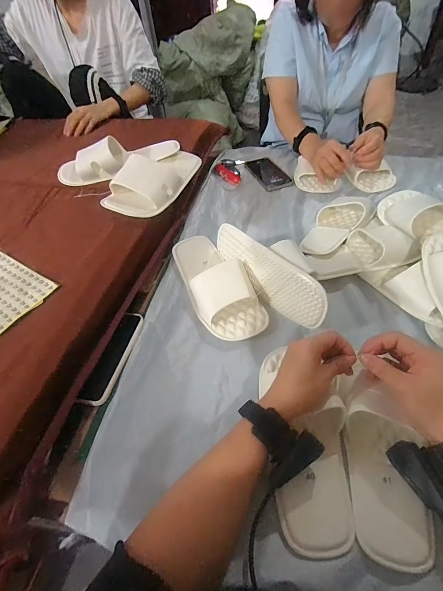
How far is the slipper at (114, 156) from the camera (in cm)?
68.6
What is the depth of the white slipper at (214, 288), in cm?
56.1
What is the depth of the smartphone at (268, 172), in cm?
82.9
